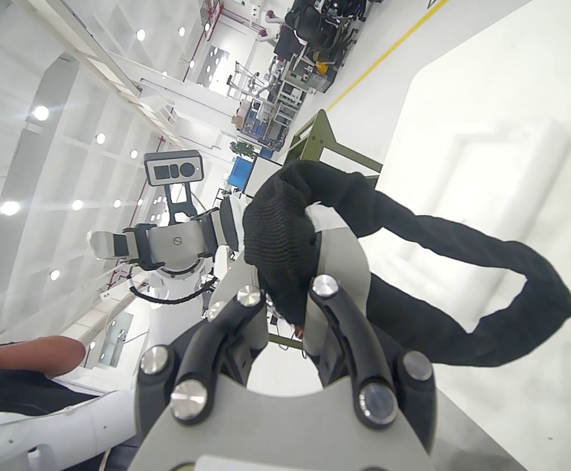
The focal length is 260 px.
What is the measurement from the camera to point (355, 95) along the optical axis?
304.4cm

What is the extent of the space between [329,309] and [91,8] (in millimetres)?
5021

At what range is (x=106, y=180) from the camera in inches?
197.72

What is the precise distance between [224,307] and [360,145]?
2620 millimetres

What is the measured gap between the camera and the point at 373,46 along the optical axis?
118.38 inches

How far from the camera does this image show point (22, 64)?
2461mm

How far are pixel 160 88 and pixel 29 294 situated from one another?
13.732 feet

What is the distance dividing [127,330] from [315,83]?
651.7 centimetres

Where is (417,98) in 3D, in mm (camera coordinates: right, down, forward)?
(310, -318, 594)

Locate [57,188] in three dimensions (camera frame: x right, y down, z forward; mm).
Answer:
(-3693, -746, 3802)

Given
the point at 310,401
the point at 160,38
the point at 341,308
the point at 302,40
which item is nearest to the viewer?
the point at 310,401

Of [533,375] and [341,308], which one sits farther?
[533,375]

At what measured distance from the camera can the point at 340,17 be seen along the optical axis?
3690 millimetres

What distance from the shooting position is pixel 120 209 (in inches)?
221.39

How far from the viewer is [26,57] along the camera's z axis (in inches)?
97.39

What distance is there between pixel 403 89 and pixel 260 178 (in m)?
1.39

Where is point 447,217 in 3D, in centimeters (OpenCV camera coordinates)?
(25.1, -2.6, 40.0)

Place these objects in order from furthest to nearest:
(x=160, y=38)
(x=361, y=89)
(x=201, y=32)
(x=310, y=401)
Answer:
(x=201, y=32) > (x=160, y=38) > (x=361, y=89) > (x=310, y=401)

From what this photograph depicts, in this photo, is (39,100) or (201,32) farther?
(201,32)

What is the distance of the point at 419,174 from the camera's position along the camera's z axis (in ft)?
1.67

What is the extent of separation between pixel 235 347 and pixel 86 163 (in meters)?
5.62

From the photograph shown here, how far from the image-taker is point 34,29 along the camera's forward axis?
7.935ft
